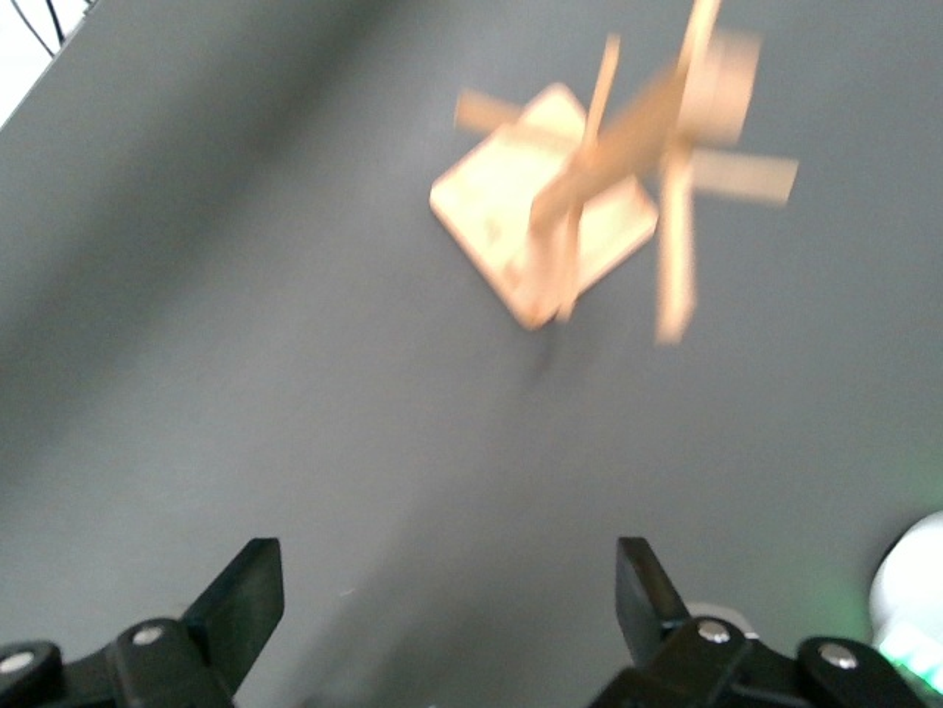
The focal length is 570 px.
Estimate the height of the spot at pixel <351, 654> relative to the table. It's 0.0 cm up.
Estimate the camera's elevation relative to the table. The camera is at 55.4 cm.
